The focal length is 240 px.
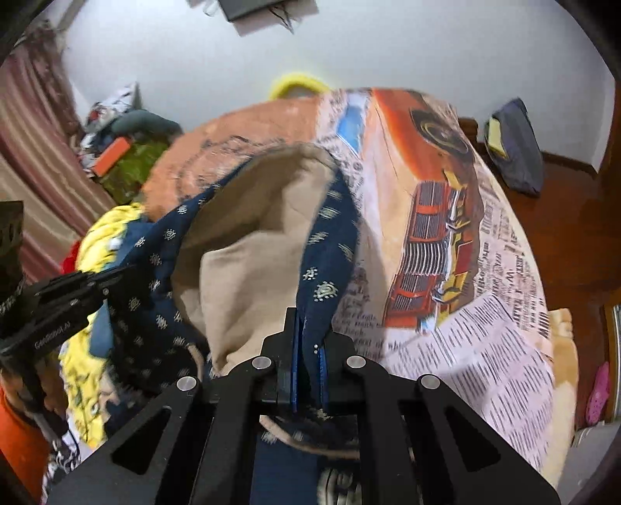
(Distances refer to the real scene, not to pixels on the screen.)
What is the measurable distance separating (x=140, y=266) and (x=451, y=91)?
136.2 centimetres

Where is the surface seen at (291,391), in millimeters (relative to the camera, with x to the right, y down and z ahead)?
(-3, 42, 66)

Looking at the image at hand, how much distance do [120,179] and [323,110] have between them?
4.658 ft

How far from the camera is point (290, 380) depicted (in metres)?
0.069

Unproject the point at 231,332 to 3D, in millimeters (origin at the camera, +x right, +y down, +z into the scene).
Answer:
(-47, 49, 148)

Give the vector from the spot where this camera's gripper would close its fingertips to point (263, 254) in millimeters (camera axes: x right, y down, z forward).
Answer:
(-29, -39, 39)

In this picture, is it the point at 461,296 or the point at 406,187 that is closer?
the point at 461,296

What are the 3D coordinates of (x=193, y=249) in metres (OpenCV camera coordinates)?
(-0.092, -0.007, 0.187)

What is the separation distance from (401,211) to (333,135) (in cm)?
17.4

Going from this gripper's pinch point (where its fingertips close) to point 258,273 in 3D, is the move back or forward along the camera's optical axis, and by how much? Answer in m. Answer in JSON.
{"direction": "forward", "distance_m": 0.032}

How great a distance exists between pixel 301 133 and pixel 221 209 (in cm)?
34.4

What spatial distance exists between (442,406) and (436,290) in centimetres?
20.5

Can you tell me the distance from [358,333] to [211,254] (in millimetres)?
141

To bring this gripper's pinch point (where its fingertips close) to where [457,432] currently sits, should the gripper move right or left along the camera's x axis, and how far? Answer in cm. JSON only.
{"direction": "right", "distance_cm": 4.4}

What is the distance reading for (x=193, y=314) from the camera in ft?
0.573

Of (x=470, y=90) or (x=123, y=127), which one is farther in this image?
(x=123, y=127)

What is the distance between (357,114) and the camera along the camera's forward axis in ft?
1.251

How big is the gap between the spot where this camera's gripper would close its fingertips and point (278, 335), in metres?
0.038

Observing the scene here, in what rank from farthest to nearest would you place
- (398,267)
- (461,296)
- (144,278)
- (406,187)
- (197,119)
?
(197,119) > (406,187) > (398,267) > (461,296) > (144,278)

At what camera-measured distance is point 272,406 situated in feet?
0.206

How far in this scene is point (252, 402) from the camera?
0.060 meters

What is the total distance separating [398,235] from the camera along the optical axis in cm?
29.6

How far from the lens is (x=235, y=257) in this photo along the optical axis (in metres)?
0.166

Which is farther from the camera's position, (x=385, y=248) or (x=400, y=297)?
(x=385, y=248)

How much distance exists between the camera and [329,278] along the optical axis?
0.377ft

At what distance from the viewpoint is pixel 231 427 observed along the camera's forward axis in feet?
0.159

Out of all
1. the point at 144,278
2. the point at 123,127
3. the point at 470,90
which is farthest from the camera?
the point at 123,127
